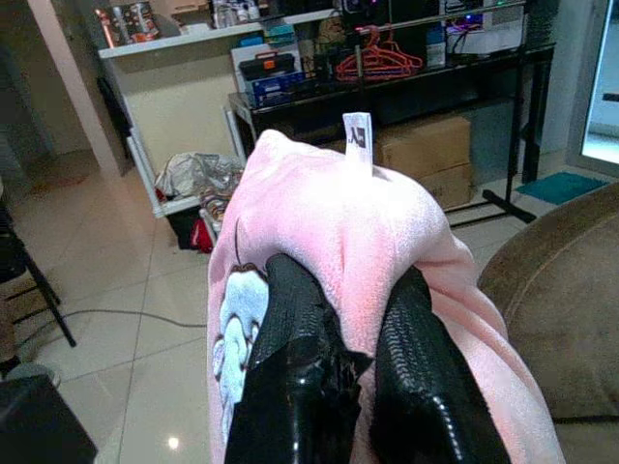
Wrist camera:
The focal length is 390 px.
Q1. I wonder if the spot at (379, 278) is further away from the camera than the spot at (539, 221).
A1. nope

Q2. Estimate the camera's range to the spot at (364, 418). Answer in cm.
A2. 6.5cm

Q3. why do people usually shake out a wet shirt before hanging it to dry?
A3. to get rid of wrinkles

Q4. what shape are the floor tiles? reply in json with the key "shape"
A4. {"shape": "square"}

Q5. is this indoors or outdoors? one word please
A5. indoors

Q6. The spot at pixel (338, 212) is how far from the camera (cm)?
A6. 8.2cm

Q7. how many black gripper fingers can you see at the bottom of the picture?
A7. two of them

